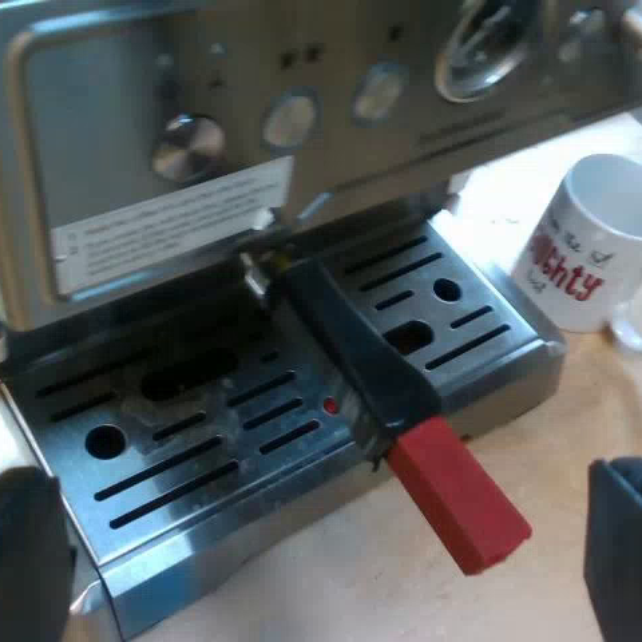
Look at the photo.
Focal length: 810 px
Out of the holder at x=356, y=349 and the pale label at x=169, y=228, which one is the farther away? holder
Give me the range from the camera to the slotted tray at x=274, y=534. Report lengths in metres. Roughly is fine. 0.41
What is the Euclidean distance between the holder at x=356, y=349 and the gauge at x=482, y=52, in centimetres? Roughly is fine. 10
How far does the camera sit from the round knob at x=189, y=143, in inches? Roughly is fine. 8
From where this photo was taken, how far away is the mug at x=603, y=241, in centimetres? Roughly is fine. 49
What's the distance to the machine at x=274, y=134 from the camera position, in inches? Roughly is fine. 8
